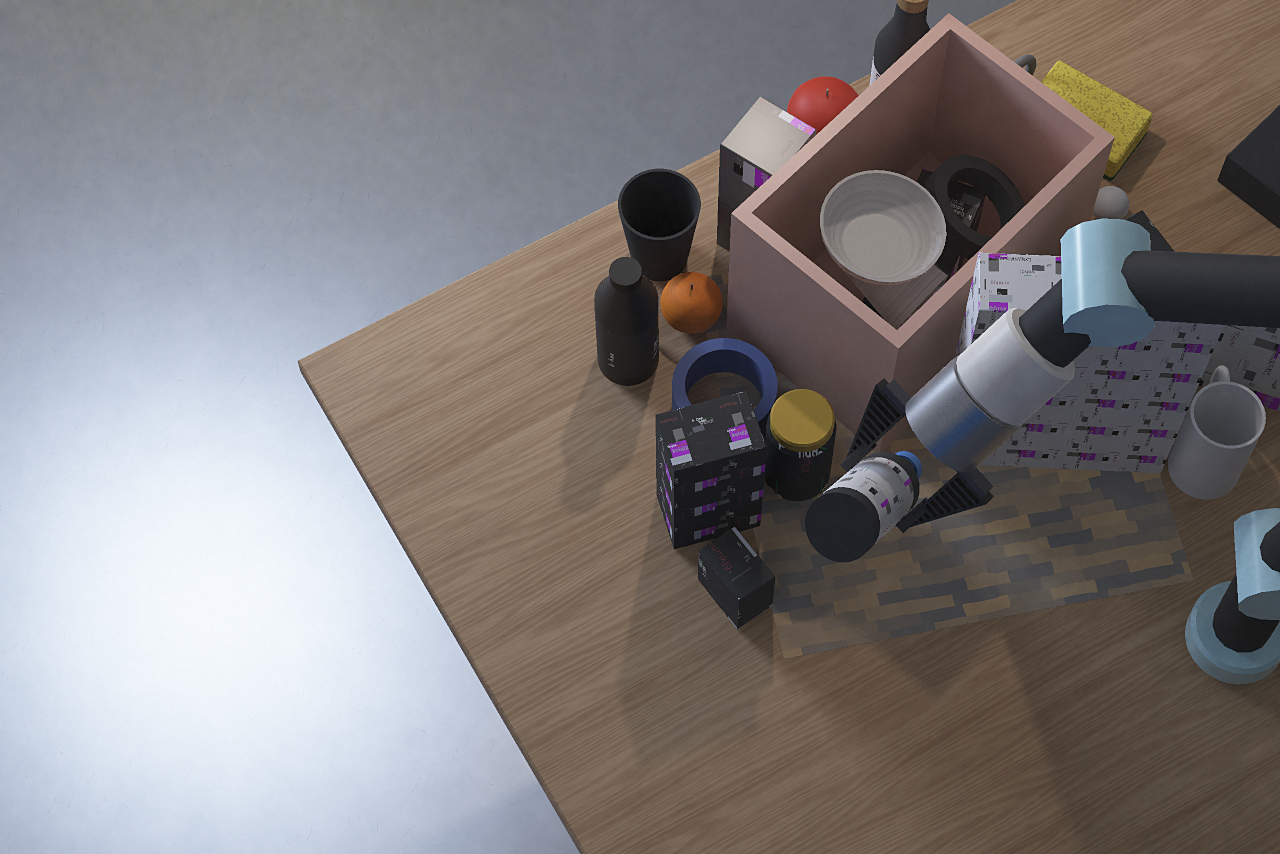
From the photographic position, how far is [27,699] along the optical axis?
326.6 centimetres

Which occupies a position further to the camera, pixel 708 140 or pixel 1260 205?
pixel 708 140

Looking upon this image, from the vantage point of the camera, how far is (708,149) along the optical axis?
11.891ft

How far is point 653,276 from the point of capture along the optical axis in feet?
8.001

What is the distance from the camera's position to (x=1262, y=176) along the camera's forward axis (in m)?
2.434

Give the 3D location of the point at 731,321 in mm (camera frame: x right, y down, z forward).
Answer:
(89, -103, 2405)

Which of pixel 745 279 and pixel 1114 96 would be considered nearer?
pixel 745 279

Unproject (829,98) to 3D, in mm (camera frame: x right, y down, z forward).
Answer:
(189, -327, 2456)

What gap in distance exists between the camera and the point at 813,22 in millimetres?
3720

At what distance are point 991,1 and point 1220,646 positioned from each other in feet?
5.626

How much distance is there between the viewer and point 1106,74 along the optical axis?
2550 mm

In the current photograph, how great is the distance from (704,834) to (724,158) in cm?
62.6

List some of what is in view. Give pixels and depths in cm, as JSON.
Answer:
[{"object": "box", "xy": [736, 577], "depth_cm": 223.4}]

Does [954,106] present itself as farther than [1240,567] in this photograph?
Yes

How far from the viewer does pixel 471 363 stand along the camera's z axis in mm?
2412

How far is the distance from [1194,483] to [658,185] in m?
0.586

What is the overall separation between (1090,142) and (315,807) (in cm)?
146.5

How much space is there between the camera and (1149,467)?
2.341 metres
